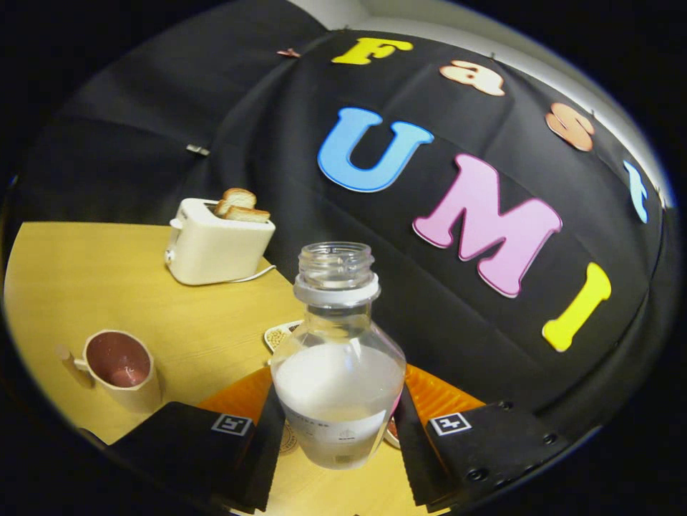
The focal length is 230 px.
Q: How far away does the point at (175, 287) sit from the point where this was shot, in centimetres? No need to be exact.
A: ~37 cm
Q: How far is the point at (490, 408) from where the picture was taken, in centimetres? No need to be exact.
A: ~6 cm
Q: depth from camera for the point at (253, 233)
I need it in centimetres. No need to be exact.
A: ~46 cm
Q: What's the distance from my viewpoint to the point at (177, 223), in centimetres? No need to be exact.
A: ~36 cm
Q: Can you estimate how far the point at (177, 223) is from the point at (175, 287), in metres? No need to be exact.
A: ~0.14 m
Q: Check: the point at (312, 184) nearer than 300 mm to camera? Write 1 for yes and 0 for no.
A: 0
